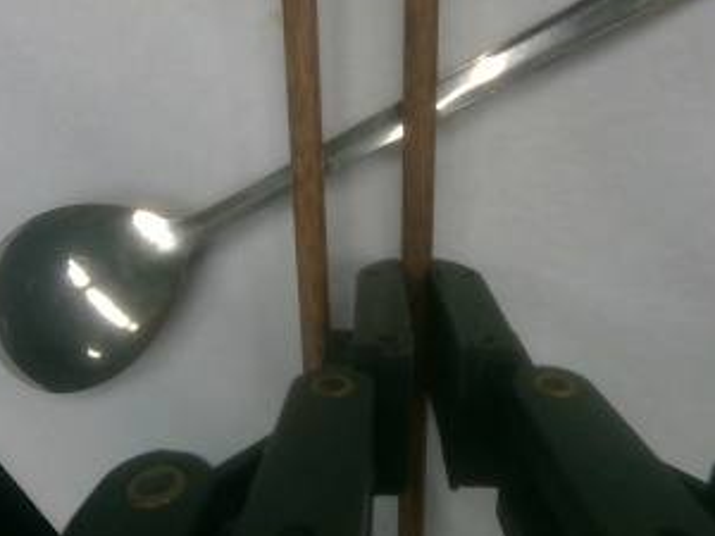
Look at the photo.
camera range to the polished steel spoon at column 65, row 294	0.112 m
distance camera to the surface at column 523, row 101	0.105 m
the surface at column 337, row 222 camera range	0.110 m
the surface at column 454, row 60 depth value	0.106 m
distance between the surface at column 129, row 246 and the polished steel spoon at column 65, row 294	0.018 m
lens-to-surface at column 129, row 246 distance	0.111 m
